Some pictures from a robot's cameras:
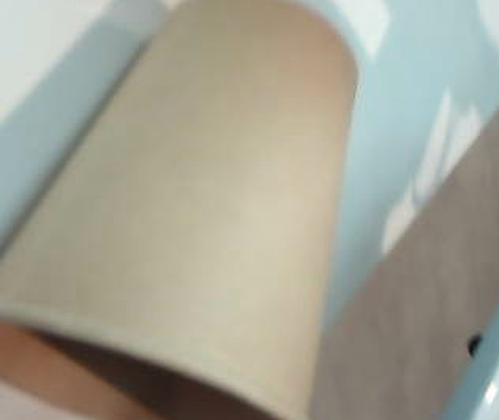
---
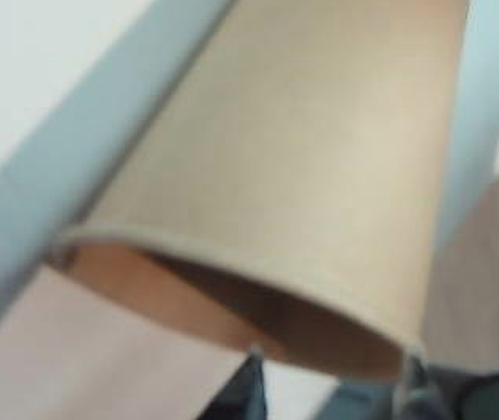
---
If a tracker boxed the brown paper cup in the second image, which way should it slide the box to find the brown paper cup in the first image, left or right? left
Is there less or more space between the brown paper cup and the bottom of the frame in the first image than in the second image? less
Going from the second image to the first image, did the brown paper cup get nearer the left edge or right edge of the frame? left edge
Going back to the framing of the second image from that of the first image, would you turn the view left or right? left
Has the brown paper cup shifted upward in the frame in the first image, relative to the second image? no
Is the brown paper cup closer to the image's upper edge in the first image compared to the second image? no
